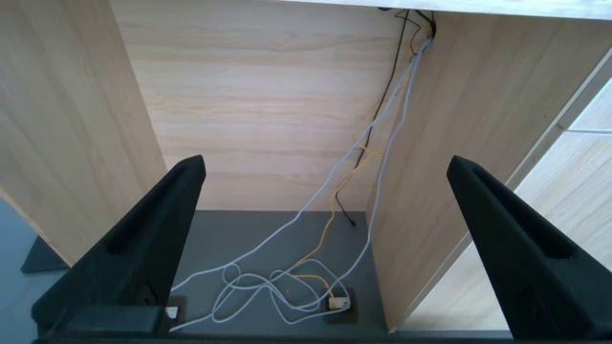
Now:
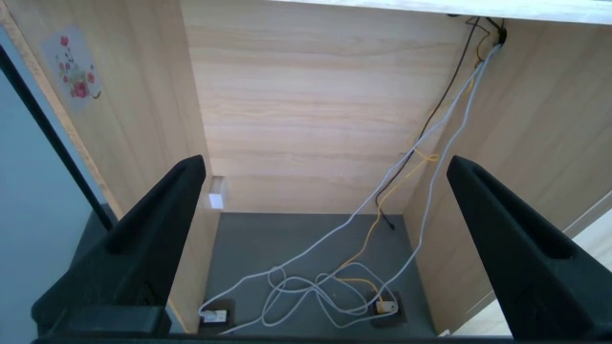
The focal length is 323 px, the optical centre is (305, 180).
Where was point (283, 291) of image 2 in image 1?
[236, 288]
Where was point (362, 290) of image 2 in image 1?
[316, 287]
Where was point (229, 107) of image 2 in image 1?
[174, 103]
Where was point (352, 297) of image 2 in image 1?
[305, 293]
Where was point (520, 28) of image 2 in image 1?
[445, 21]
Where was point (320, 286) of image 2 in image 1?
[274, 282]
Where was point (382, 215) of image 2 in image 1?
[343, 212]
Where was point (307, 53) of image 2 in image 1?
[242, 49]
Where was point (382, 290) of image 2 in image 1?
[334, 285]
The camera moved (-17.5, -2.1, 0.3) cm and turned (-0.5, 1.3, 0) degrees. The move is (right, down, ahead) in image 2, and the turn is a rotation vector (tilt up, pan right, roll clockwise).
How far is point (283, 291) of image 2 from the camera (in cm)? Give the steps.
Same point in image 1: (236, 288)
Lens distortion: small
With the camera's turn undone = (236, 288) rotated by (0.5, -1.3, 0) degrees = (229, 285)
Shift in x = 229 - 283 = -54 px
Pixels from centre = 229 - 305 = -76 px
Depth = (focal length * move right - pixels from centre * move ahead) / shift = (323 * (-17.5) - (-76) * 0.3) / (-54) = (-5652.5 - (-22.8)) / (-54) = -5629.7 / (-54) = 104.3 cm
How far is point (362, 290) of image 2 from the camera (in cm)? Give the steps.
Same point in image 1: (316, 287)
Lens distortion: small
With the camera's turn undone = (316, 287) rotated by (0.5, -1.3, 0) degrees = (309, 284)
Shift in x = 309 - 362 = -53 px
Pixels from centre = 309 - 305 = 4 px
Depth = (focal length * move right - pixels from centre * move ahead) / shift = (323 * (-17.5) - 4 * 0.3) / (-53) = (-5652.5 - 1.2) / (-53) = -5653.7 / (-53) = 106.7 cm
